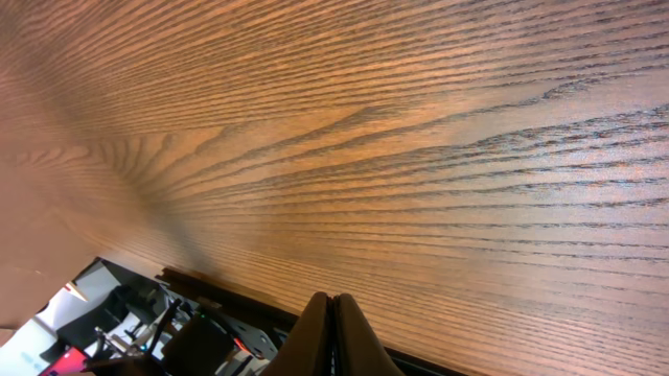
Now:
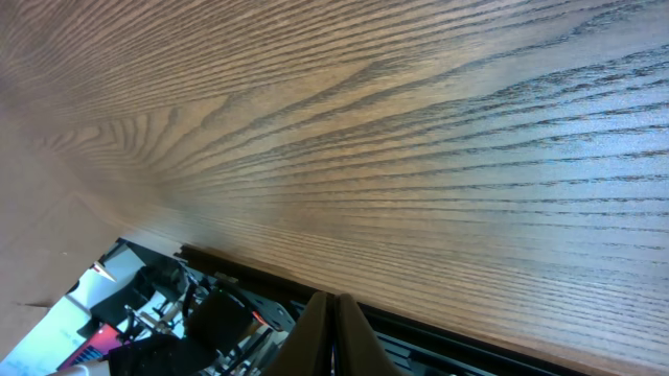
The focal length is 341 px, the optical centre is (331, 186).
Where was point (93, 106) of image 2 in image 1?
[85, 126]
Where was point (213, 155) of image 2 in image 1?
[205, 181]
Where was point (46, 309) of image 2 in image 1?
[12, 331]
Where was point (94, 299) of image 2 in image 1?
[62, 320]
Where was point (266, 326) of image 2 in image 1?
[246, 353]
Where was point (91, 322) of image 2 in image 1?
[56, 345]
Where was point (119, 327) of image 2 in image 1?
[87, 351]
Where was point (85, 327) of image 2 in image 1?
[49, 350]
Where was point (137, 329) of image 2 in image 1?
[107, 353]
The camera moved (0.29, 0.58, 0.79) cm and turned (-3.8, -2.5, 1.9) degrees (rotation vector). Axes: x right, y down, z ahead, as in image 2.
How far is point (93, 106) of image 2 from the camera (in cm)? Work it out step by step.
In image 1: (85, 126)
Lens distortion: small
With the camera's turn undone = (85, 126) rotated by (3.8, 2.5, -1.9) degrees = (102, 112)
Shift in x = 102 - 93 = 9 px, too small to triangulate
Depth ≈ 33.6 cm
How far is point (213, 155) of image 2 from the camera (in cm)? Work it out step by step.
In image 1: (205, 181)
Lens distortion: small
With the camera's turn undone = (205, 181) rotated by (3.8, 2.5, -1.9) degrees = (221, 162)
Shift in x = 221 - 213 = 8 px, too small to triangulate
Depth ≈ 26.9 cm
